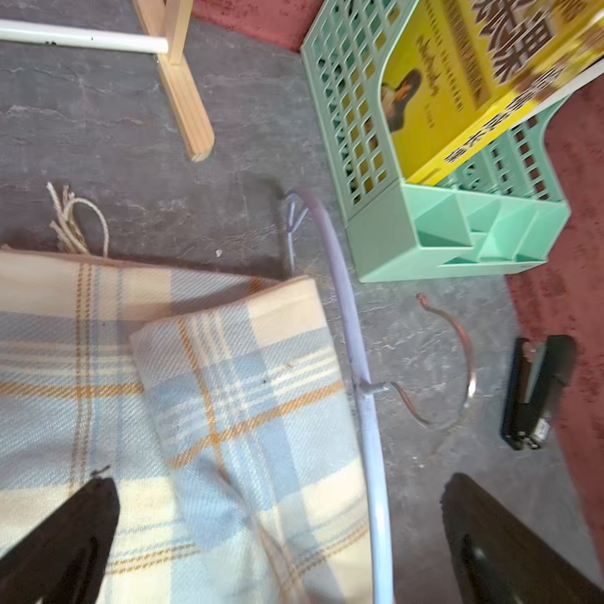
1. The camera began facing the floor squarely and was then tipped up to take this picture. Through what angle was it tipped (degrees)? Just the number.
35
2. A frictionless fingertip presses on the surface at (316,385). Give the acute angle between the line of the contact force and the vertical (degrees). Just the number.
10
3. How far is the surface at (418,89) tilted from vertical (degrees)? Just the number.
2
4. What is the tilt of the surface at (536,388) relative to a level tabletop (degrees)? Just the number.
87
